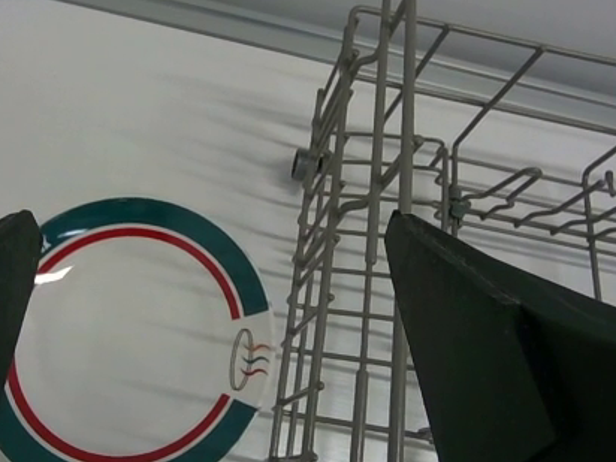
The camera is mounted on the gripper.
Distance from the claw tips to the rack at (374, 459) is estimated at 0.31 meters.
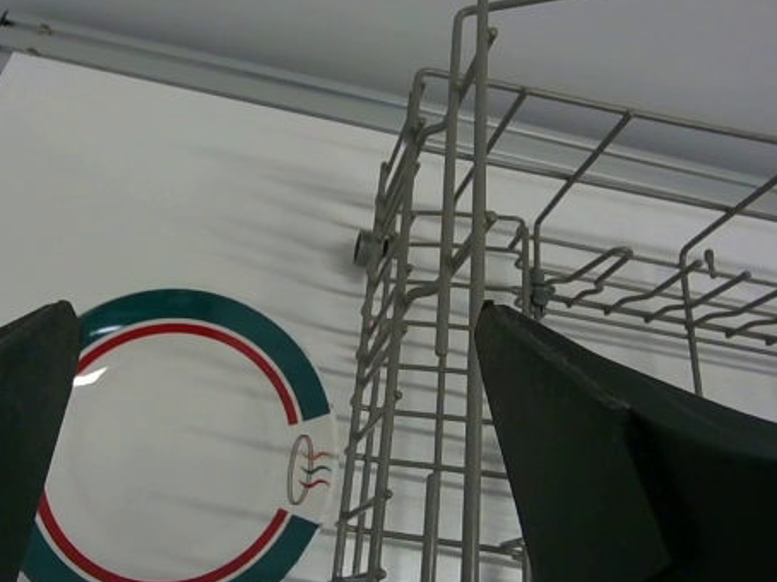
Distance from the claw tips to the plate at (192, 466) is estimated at 0.29 meters.
